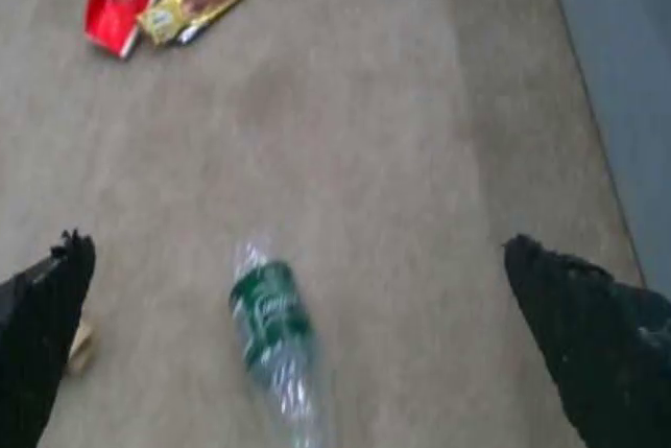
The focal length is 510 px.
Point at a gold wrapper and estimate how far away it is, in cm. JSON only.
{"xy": [182, 13], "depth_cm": 70.0}
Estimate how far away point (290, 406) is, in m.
0.379
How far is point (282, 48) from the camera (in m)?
0.640
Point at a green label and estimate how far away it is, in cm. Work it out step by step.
Location: (268, 310)
Edge pixels: (236, 324), (300, 300)
Size in pixels = sqrt((300 - 236)^2 + (324 - 300)^2) = 68 px
Real size ≈ 5.3 cm
Depth = focal length * real size / size in pixels = 510 * 5.3 / 68 = 39.8 cm
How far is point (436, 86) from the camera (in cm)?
55.1
